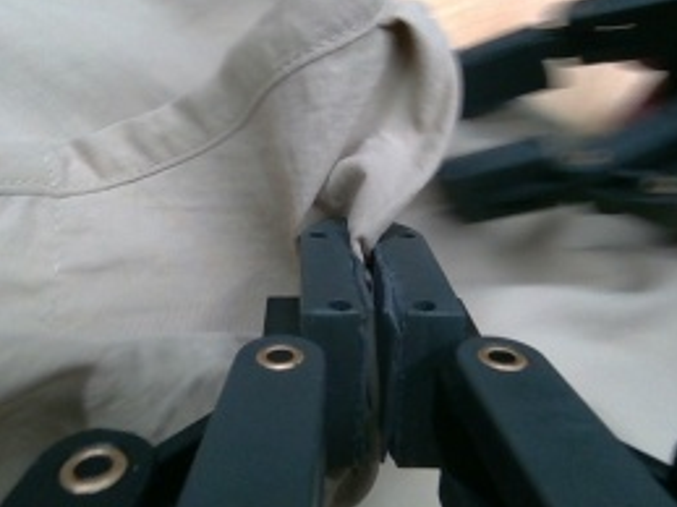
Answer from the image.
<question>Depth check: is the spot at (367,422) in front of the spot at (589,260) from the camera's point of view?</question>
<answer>Yes.</answer>
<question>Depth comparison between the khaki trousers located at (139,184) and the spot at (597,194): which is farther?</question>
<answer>The khaki trousers located at (139,184) is the more distant one.</answer>
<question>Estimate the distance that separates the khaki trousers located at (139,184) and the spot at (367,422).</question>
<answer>I'd say 5.2 inches.</answer>
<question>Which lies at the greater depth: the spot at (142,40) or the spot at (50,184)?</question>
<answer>That would be the spot at (142,40).</answer>
